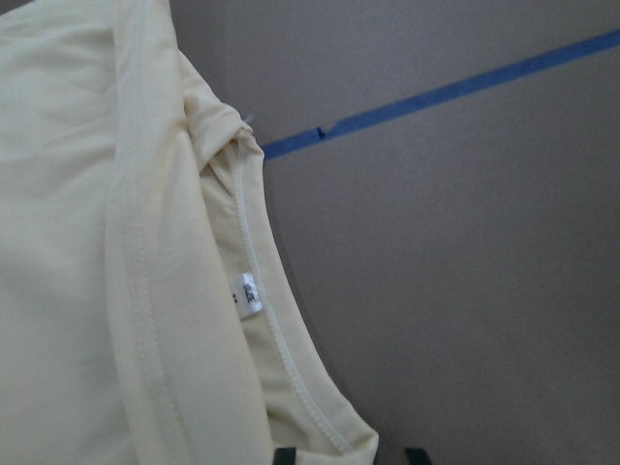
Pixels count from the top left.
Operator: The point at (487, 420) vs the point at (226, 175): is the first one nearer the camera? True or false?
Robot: True.
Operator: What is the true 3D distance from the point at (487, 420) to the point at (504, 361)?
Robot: 26mm.
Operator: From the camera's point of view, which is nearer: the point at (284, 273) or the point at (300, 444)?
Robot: The point at (300, 444).
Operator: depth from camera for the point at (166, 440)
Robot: 170mm.
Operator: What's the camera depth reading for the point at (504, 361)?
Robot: 194mm.
